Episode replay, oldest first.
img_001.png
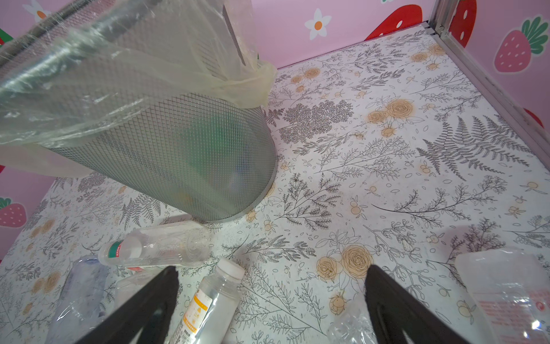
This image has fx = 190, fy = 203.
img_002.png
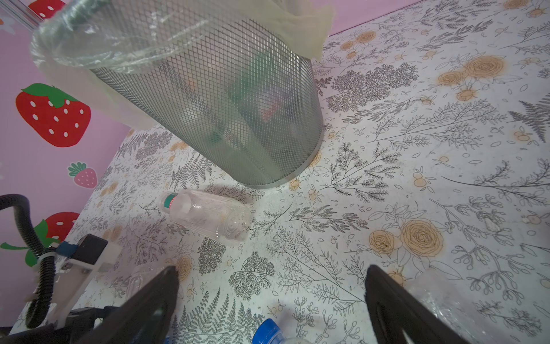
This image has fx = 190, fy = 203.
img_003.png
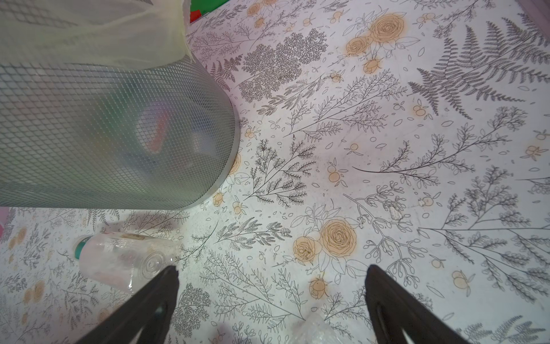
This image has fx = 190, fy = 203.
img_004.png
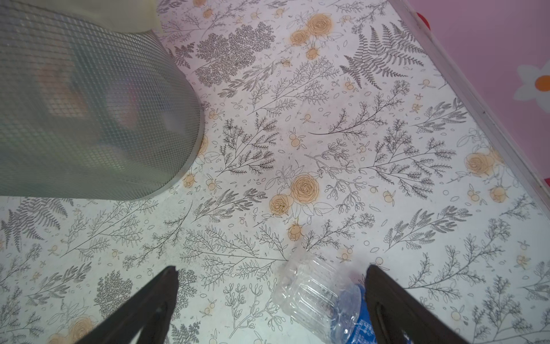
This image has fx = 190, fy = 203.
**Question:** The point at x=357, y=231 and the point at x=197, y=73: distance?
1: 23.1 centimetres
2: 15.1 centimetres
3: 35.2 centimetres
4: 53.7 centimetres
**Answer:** 3

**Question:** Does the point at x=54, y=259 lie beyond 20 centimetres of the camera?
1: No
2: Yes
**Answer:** 2

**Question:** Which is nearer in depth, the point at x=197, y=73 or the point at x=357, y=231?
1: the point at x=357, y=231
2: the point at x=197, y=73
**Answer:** 1

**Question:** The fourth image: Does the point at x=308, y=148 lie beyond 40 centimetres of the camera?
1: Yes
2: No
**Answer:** 2

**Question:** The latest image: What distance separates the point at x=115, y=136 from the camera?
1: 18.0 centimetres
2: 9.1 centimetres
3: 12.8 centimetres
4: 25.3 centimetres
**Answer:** 1

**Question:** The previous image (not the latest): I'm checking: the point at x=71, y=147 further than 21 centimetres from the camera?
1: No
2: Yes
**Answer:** 1

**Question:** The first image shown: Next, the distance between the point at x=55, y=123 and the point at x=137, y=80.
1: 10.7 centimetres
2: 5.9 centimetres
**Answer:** 2

